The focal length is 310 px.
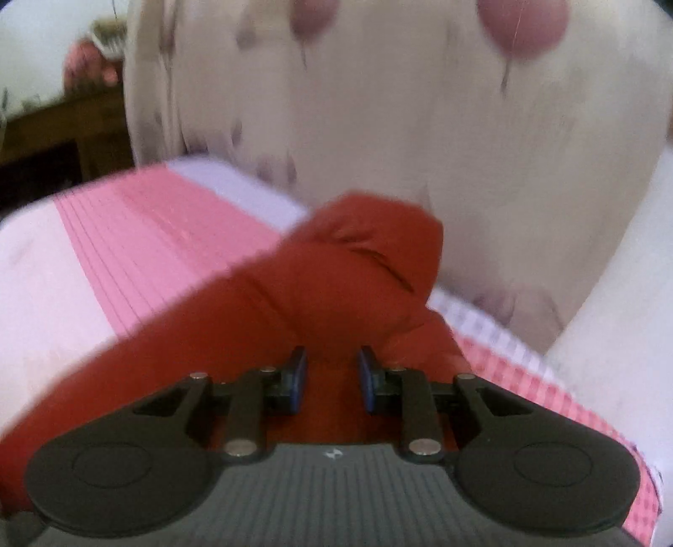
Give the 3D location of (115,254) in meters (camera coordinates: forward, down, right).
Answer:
(0.376, -0.039, -0.316)

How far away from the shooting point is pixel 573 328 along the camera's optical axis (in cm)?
31.0

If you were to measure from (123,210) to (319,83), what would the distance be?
0.409 meters

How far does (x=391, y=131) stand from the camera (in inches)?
14.76

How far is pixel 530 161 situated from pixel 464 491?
0.323 m

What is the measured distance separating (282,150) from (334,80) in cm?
20.8

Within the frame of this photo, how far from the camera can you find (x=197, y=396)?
0.244 ft

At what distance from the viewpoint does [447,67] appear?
0.267m

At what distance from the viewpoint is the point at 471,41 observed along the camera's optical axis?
0.221 meters

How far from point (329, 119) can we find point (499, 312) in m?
0.368

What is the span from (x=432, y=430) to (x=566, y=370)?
407 mm

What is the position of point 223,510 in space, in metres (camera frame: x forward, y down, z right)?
(0.037, 0.036, -0.017)

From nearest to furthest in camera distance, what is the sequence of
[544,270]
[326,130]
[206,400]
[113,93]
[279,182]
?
[206,400], [544,270], [326,130], [279,182], [113,93]

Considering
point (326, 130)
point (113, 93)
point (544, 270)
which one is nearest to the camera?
point (544, 270)

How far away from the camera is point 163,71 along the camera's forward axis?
24.86 inches

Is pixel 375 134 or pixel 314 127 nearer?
pixel 375 134

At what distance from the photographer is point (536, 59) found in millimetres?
192

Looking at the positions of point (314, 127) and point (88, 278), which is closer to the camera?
point (88, 278)

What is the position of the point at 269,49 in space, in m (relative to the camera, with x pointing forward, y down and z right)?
(0.467, -0.438, -0.120)

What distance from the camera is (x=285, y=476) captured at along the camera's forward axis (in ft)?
0.157

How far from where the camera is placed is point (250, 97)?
1.842ft

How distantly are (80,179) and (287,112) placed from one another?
0.951m

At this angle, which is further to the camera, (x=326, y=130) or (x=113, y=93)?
(x=113, y=93)
